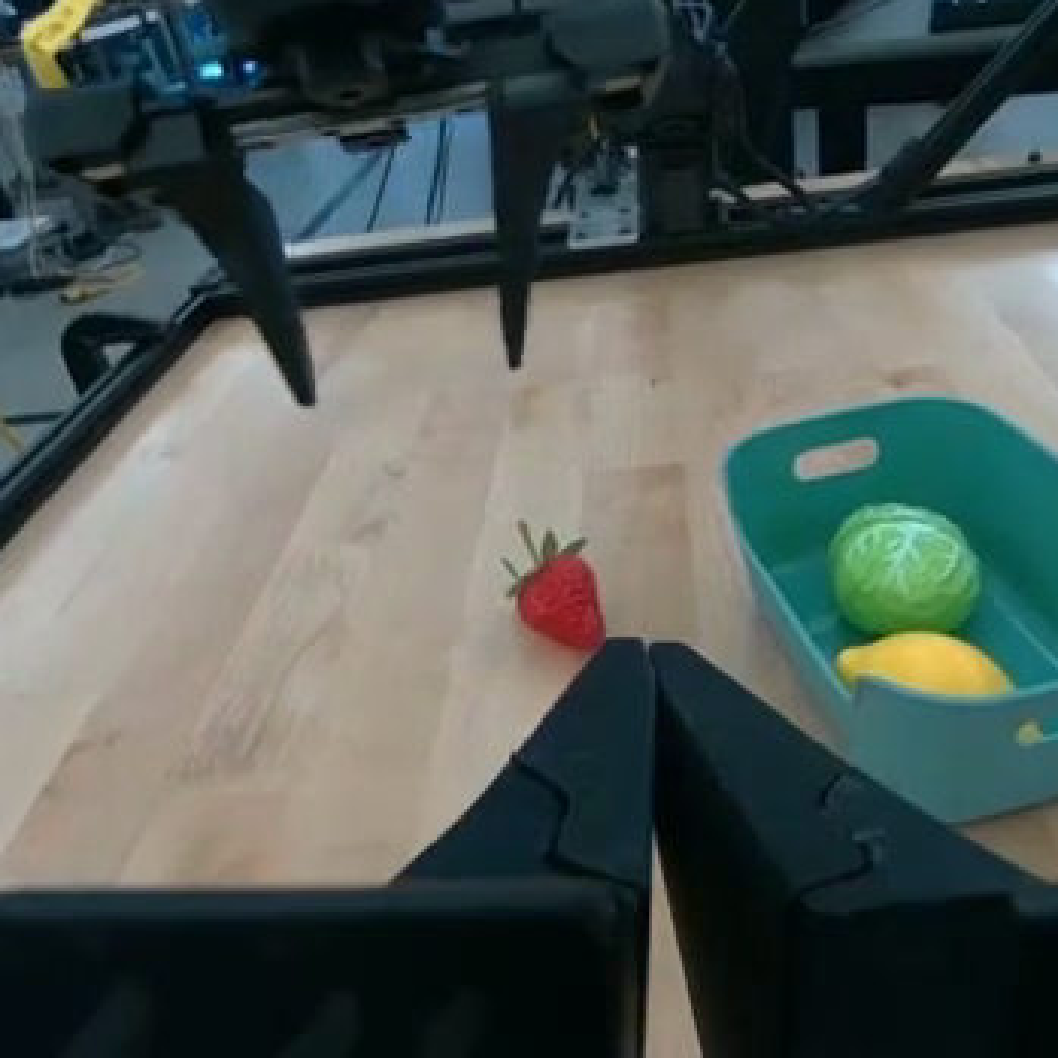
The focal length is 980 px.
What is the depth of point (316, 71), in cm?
26.8
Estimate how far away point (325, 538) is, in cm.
46.5
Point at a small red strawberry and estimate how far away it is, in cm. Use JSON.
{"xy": [553, 592], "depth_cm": 36.7}
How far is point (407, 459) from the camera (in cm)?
51.8
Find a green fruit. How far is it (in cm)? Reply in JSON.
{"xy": [904, 568], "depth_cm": 32.0}
